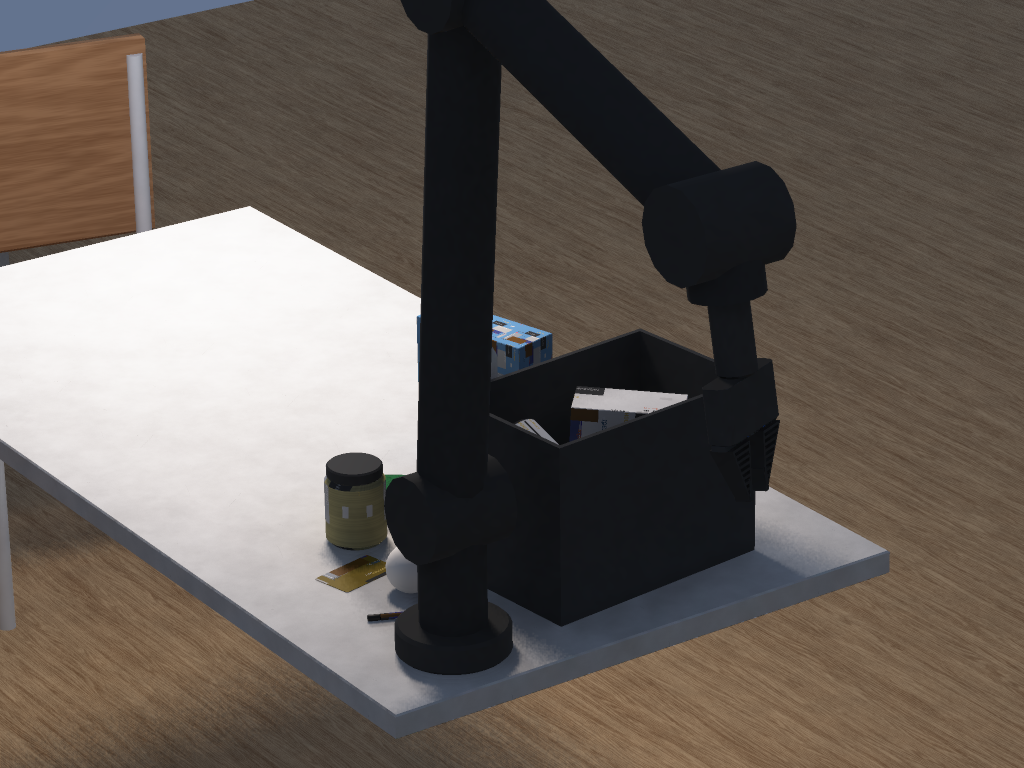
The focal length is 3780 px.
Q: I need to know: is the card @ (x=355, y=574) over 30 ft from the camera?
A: no
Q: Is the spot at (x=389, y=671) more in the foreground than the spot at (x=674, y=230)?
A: no
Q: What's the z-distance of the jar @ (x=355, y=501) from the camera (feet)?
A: 14.5 ft
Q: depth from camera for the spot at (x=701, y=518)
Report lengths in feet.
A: 14.3 ft
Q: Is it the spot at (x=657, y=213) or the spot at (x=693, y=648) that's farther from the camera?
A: the spot at (x=693, y=648)
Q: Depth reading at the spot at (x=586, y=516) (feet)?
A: 13.9 ft
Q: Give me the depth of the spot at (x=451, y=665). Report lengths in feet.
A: 13.6 ft
